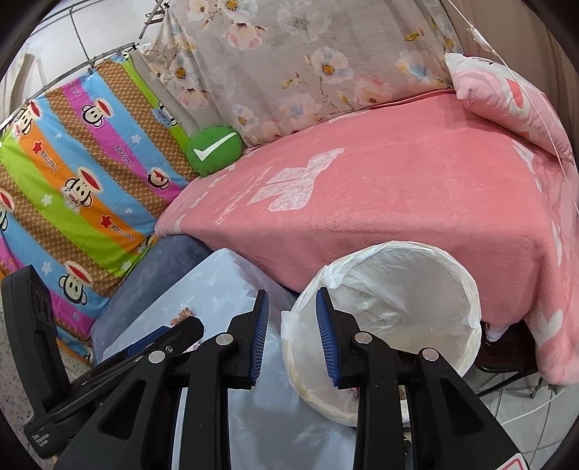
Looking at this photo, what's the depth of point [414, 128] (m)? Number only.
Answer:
0.469
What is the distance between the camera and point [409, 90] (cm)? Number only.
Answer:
60.9
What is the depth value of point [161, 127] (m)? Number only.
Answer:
1.036
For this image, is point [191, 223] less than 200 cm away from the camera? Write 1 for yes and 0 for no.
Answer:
1
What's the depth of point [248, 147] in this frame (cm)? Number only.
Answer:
127.3
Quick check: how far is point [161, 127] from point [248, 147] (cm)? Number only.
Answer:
56.6
